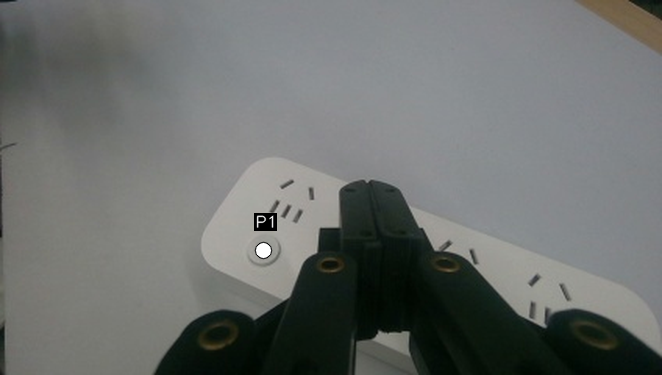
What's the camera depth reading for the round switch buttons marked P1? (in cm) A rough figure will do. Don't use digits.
sixteen centimetres
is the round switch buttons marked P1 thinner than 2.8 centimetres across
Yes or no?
yes
